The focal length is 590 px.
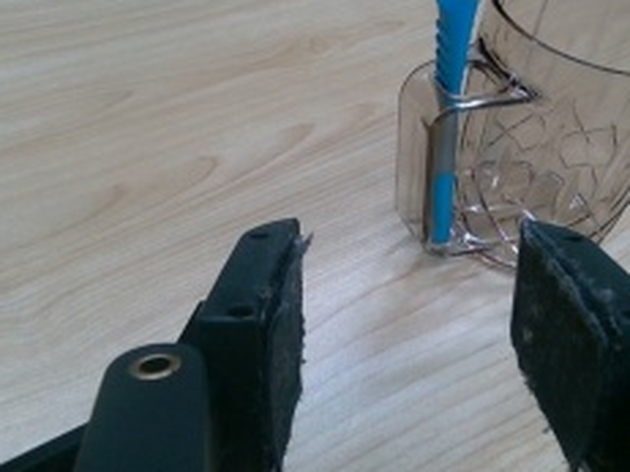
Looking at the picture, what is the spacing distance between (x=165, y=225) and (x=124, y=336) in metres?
0.053

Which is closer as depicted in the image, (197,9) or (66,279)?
(66,279)

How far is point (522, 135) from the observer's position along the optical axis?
185 mm

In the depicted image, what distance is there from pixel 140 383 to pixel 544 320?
6.0 centimetres

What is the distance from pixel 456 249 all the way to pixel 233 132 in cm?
12.1

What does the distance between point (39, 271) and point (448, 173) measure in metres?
0.158

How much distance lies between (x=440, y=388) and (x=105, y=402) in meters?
0.161

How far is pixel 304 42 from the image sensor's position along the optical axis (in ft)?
1.104

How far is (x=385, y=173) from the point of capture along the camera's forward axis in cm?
27.2

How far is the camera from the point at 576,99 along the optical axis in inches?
6.60

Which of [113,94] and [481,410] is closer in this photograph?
[481,410]

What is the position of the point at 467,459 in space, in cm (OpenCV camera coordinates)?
(5.0, 7.3, 19.1)

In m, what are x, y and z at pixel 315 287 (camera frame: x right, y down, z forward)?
(0.000, 0.020, 0.231)

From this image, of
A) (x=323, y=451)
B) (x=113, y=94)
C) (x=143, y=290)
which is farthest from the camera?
(x=113, y=94)

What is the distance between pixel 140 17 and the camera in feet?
1.129

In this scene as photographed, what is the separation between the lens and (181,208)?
0.835 ft

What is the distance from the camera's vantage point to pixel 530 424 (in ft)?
0.651

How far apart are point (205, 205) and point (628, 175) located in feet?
0.541

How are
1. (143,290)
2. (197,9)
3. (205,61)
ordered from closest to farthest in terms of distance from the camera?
(143,290) → (205,61) → (197,9)

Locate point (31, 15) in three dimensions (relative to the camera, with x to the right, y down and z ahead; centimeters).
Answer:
(-15.9, -12.4, 34.1)

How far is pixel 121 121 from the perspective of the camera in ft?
0.946

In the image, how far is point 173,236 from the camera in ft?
0.804

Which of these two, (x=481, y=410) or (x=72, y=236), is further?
(x=72, y=236)
